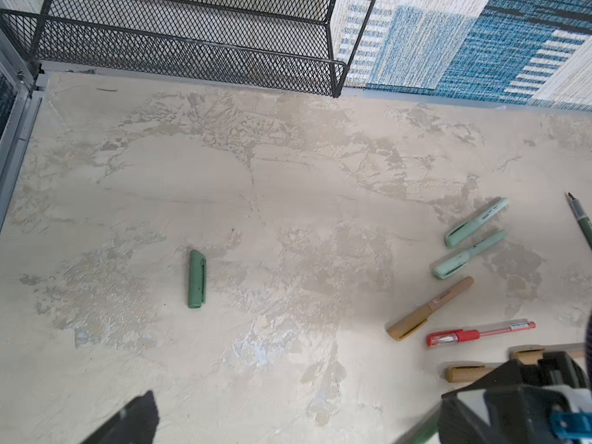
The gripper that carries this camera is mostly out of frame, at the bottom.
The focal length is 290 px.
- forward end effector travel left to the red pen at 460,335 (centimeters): 19.3
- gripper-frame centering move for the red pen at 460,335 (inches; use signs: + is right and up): [7.5, -5.8]
